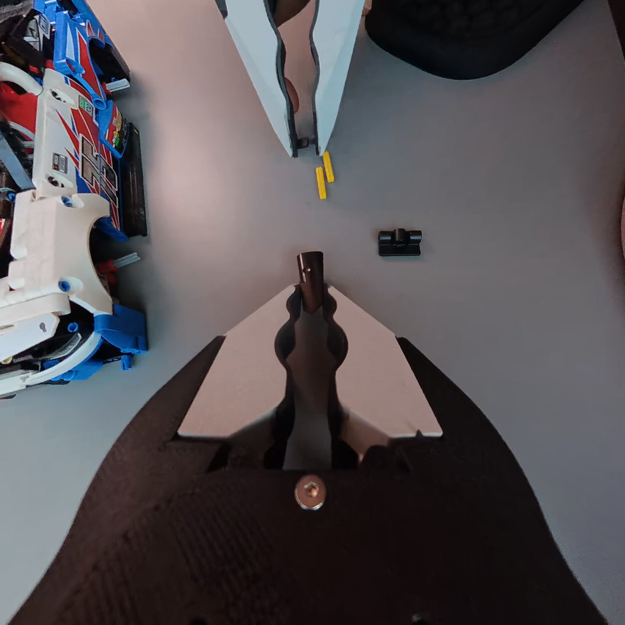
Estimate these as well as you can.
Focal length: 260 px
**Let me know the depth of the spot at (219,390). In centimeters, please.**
Roughly 7.5cm from the viewpoint.

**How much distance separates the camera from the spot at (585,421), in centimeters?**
It's 12.6cm away.

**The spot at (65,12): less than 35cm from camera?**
Yep

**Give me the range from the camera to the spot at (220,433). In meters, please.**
About 0.064m.

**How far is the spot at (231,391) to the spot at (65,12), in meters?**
It comes to 0.277m.

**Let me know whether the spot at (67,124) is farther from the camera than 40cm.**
Nope

